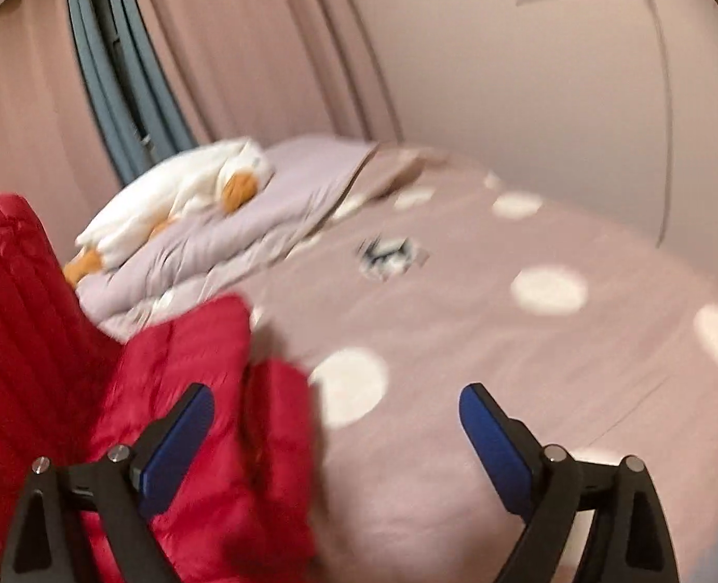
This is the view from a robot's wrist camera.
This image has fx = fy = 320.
How much distance separates the camera from the point at (422, 322) in centimetres? Answer: 28.6 cm
Could you tell me how far apart the point at (409, 390) and the point at (445, 512) really are in centimetres? Answer: 9.9 cm
please estimate depth for the point at (409, 390)
Give it in centimetres. Answer: 23.1 cm
The point at (208, 195) closer than 40 cm to the lens? Answer: no
Please estimate how far the point at (208, 195) lies from the point at (260, 77). Give it in centimetres. Answer: 77.9 cm
How far is the point at (260, 77) from where the picture was taken in centimetres? Answer: 108.7 cm
Depth comparison between the point at (471, 394) and the point at (445, 512): which is farther? Answer: the point at (445, 512)
How much distance separates the camera from the point at (288, 113) in centimetres? Answer: 120.6 cm
